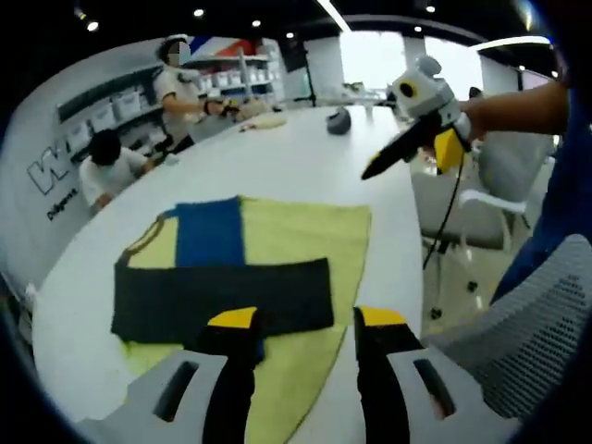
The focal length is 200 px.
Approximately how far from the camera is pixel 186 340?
0.161 m

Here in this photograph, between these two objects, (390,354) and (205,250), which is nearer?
(390,354)

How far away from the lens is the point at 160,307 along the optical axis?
7.76 inches

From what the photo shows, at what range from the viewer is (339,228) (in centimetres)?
27.9

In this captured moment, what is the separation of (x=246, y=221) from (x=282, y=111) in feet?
5.226

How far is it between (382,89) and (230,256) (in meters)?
5.407

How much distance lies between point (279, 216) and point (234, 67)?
3.932 metres

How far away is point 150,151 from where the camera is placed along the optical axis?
5.685ft

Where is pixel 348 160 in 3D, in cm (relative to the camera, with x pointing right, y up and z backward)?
(12.1, 15.7, -47.3)

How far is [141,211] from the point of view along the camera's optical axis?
45.1cm

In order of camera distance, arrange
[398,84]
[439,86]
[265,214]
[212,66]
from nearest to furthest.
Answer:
[439,86], [398,84], [265,214], [212,66]

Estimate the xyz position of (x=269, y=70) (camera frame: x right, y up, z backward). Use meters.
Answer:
(-0.685, 3.359, -3.387)

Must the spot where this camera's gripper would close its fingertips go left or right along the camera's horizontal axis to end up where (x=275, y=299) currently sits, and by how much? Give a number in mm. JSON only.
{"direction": "left", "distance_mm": 25}

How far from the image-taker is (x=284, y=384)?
13.0 centimetres

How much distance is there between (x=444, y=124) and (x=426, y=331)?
0.994m

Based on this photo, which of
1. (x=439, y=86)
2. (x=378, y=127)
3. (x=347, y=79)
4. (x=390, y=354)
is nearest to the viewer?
(x=390, y=354)

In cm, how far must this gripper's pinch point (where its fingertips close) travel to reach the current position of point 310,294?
8.2

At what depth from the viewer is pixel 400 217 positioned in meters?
0.280

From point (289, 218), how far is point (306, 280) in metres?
0.123

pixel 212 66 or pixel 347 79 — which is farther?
pixel 347 79

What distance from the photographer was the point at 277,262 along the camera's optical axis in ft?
0.800

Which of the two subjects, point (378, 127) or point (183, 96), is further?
point (183, 96)

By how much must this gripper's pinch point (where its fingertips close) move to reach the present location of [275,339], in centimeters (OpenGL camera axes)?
(-2.2, -6.3, -4.1)

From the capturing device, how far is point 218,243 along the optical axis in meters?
0.282

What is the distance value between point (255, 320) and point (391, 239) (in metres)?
0.217

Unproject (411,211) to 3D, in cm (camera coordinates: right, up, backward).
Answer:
(18.2, 1.8, -28.8)

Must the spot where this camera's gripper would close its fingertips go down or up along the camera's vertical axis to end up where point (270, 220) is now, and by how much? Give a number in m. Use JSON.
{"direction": "up", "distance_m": 0.053}
